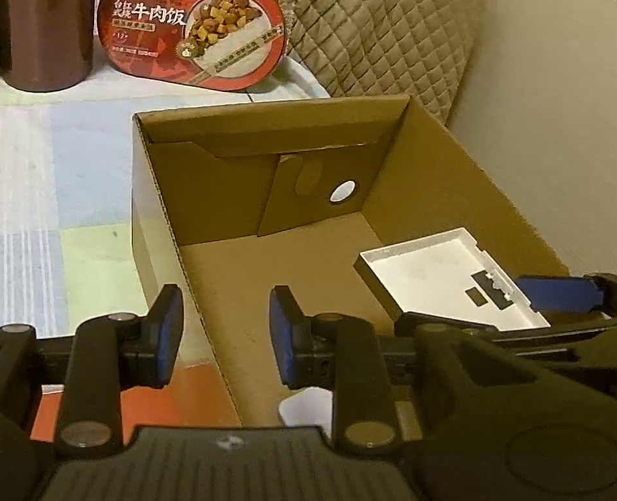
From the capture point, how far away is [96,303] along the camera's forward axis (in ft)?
1.05

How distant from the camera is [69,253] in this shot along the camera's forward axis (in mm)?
336

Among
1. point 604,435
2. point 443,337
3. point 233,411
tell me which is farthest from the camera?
point 233,411

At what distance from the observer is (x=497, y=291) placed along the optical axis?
0.882 feet

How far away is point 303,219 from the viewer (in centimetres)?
41.1

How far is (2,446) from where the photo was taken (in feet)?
0.17

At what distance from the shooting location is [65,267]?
1.075 ft

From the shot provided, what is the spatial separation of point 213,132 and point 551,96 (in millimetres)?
697

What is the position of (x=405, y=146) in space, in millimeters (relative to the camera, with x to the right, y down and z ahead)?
(79, -81, 379)

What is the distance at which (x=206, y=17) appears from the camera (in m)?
0.47

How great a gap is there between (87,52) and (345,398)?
1.669 feet

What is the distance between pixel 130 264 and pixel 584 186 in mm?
734

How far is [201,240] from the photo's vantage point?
14.60 inches

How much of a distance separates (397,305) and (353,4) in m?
0.53

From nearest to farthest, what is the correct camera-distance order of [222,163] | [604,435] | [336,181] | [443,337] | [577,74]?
[604,435] → [443,337] → [222,163] → [336,181] → [577,74]

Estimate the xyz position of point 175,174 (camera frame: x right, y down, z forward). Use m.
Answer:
(-0.086, -0.049, 0.305)

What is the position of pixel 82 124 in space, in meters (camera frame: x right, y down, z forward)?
(-0.221, -0.122, 0.429)

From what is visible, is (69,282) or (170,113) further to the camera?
(69,282)

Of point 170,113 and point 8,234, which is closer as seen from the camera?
point 170,113

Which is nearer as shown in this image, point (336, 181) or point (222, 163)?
point (222, 163)

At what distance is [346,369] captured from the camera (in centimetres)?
8.5

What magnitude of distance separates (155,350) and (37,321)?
24.9 cm

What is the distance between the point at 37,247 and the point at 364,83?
55.7cm
